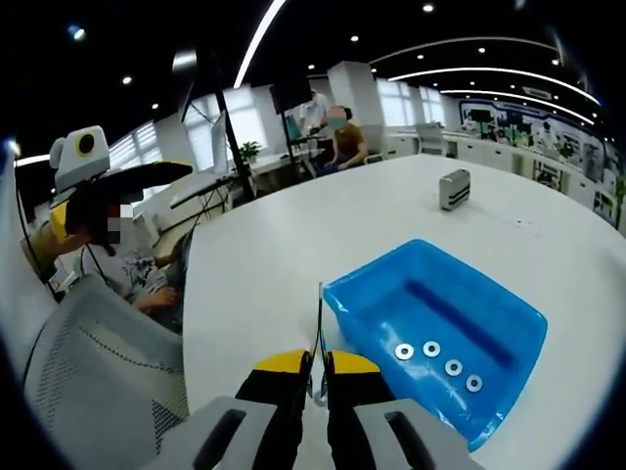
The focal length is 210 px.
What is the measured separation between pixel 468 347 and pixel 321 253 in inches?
9.40

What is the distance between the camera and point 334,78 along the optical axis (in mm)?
2890

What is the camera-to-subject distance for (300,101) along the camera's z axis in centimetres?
143.2

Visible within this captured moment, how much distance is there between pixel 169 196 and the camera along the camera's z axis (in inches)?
126.22

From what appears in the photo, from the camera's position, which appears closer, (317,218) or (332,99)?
(317,218)

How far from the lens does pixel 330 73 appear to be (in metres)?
2.89

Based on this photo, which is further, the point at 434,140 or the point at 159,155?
the point at 159,155

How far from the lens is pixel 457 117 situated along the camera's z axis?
4.70 metres

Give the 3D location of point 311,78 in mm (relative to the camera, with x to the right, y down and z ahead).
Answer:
(-78, -3690, 3305)

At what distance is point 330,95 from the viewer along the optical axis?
11.801 feet

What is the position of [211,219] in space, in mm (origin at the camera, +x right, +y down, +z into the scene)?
(-343, -102, 620)

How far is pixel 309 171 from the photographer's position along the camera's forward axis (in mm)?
2176

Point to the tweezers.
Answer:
(320, 332)

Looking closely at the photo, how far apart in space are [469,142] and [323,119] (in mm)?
1718

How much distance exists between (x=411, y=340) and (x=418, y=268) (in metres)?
0.08

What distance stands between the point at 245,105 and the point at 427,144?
3314 millimetres

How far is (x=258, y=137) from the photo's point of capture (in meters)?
3.50

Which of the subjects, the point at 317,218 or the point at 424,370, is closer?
the point at 424,370
